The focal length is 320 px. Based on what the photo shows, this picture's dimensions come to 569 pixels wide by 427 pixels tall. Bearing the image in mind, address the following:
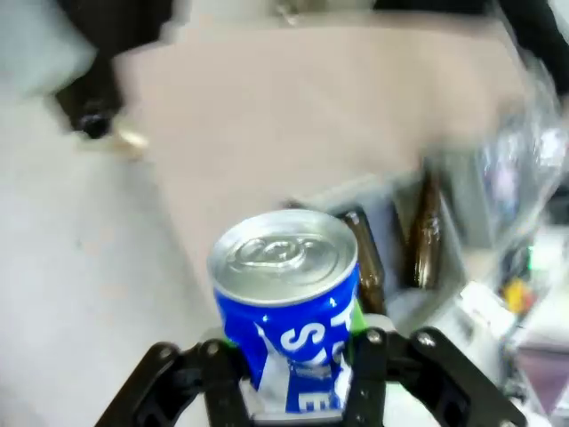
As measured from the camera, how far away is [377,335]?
10.4cm

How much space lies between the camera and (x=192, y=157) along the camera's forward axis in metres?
0.411

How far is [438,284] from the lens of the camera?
0.490 metres

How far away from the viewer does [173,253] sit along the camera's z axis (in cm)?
117.5

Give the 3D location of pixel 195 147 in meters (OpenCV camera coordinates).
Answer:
(-0.120, -0.096, 0.413)

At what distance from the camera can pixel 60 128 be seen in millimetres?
1038

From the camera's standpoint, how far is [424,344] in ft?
0.315

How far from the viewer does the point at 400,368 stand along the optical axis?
9.8 cm

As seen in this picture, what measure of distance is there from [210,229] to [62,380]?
1142mm

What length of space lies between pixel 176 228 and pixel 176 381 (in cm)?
31.5

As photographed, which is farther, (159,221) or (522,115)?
(159,221)

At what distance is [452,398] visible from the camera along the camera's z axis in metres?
0.078

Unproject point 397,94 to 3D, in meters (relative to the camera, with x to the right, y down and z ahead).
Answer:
(0.212, -0.233, 0.550)

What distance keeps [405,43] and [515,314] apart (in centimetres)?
85.1

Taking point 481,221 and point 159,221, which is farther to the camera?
point 159,221

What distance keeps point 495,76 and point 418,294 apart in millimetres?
679

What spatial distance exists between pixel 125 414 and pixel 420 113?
63.6 centimetres

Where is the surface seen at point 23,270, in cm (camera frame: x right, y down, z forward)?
(-101.9, 20.3, 95.2)

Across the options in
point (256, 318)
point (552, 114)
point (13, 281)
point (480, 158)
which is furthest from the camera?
point (13, 281)

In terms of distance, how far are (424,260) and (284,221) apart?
404 mm

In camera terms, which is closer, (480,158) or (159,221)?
(480,158)

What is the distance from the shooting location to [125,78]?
1.270ft

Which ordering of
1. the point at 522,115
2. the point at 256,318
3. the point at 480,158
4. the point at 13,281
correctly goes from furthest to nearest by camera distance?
the point at 13,281
the point at 522,115
the point at 480,158
the point at 256,318
